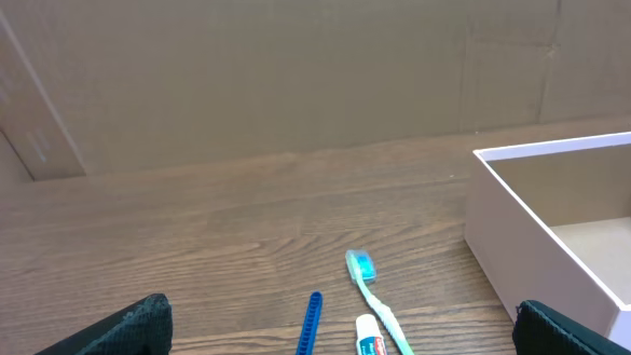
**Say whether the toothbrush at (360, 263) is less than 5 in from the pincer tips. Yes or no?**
No.

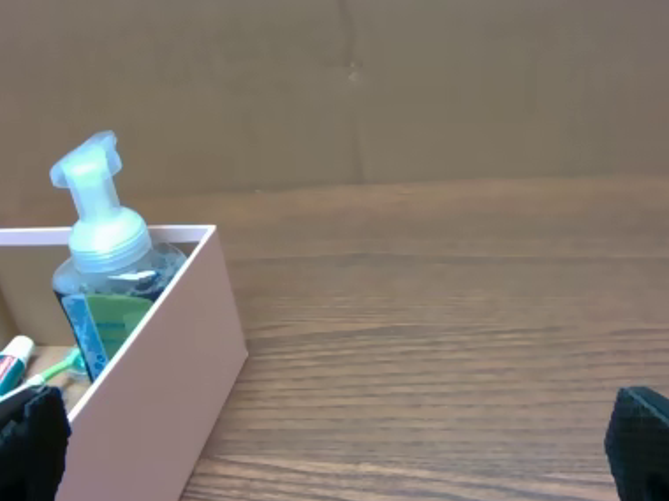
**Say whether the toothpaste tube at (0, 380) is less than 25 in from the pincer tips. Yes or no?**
Yes.

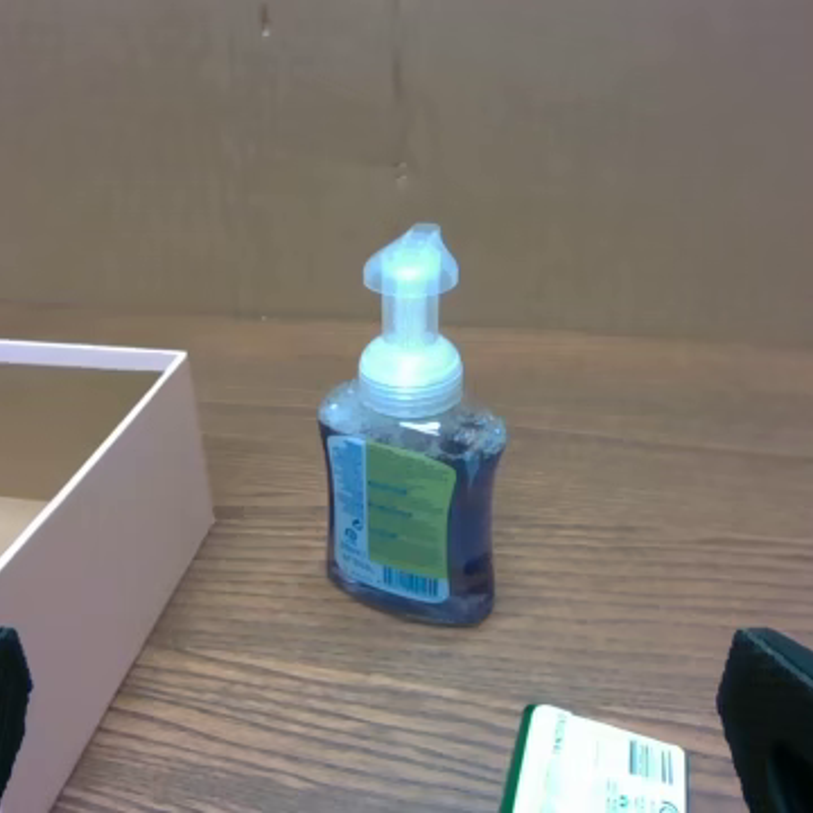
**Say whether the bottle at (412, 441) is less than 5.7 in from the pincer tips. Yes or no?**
No.

